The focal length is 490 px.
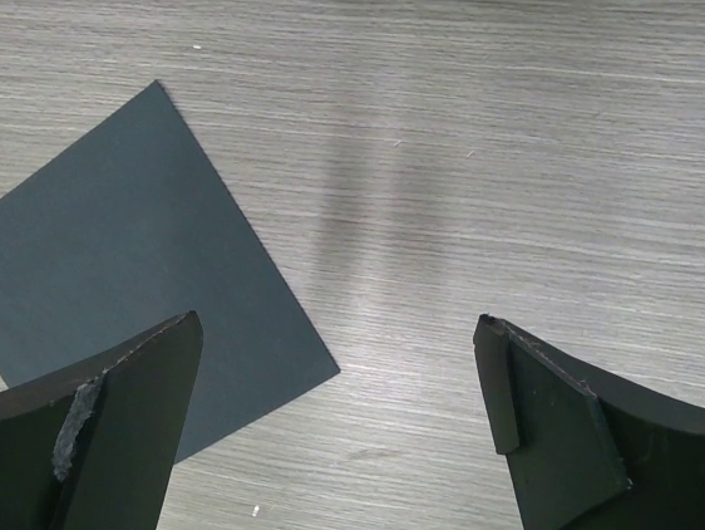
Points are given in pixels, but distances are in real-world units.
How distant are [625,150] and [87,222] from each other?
309mm

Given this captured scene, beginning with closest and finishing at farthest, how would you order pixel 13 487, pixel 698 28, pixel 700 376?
pixel 13 487 < pixel 698 28 < pixel 700 376

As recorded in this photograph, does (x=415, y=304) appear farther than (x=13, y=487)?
Yes

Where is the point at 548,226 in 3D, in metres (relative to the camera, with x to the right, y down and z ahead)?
(0.106, -0.021, 0.266)

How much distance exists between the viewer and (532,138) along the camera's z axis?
0.26 m

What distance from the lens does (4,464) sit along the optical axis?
6.5 cm

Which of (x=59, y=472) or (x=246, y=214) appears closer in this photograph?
(x=59, y=472)

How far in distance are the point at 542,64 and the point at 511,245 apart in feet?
0.31

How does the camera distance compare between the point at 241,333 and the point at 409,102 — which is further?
the point at 241,333

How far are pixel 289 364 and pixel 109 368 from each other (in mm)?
200

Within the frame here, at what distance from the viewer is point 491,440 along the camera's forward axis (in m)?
0.28

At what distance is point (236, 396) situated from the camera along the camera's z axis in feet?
0.98

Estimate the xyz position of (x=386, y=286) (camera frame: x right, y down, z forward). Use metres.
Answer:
(0.020, 0.013, 0.280)

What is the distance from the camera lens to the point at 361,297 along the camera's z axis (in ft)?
0.93

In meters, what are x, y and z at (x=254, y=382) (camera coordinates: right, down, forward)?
(-0.060, 0.071, 0.297)

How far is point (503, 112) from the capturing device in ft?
0.85

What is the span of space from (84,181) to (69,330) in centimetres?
9.5

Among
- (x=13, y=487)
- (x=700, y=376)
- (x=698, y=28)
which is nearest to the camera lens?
(x=13, y=487)

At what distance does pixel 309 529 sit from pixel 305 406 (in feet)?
0.27

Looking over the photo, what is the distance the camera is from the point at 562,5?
0.25m

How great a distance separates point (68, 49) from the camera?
11.16 inches

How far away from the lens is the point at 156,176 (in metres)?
0.29

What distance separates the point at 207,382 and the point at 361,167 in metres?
0.16
